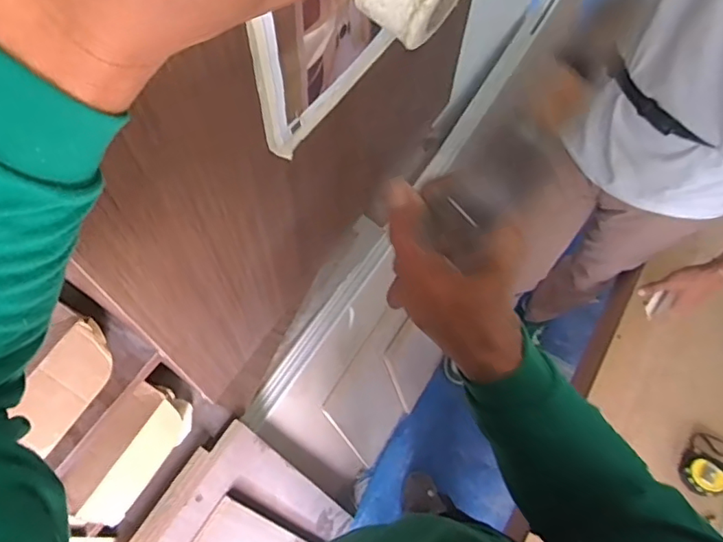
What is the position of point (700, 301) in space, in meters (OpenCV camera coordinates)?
(0.638, 0.058, 1.074)

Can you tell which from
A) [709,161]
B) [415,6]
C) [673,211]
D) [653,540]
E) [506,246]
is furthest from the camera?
[673,211]

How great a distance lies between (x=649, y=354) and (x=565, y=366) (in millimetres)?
716

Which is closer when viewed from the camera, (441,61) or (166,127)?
(166,127)

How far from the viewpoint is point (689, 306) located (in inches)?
41.88

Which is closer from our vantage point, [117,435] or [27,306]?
[27,306]

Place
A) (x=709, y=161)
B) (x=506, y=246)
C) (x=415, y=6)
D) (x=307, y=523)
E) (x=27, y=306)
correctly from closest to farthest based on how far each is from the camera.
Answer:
(x=415, y=6) < (x=27, y=306) < (x=506, y=246) < (x=709, y=161) < (x=307, y=523)

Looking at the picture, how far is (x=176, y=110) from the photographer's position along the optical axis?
44.7 centimetres

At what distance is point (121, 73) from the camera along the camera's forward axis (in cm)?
20.9

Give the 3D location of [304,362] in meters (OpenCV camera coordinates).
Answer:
(-0.121, 0.192, 1.116)

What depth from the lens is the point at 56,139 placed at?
20.8 centimetres

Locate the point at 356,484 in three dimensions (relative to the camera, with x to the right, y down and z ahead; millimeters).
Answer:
(-17, 611, 1541)

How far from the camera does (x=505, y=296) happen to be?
34.8 cm

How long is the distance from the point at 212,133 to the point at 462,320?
30.2 centimetres

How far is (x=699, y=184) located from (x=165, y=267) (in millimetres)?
825

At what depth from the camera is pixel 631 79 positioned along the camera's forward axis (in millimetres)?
872

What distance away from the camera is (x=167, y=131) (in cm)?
44.9

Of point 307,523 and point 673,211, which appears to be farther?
point 307,523

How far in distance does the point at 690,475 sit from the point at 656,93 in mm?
644

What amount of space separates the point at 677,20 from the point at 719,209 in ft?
1.139

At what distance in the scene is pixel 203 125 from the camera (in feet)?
1.588

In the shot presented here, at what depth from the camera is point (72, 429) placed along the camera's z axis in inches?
24.21

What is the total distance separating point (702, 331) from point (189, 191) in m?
1.014
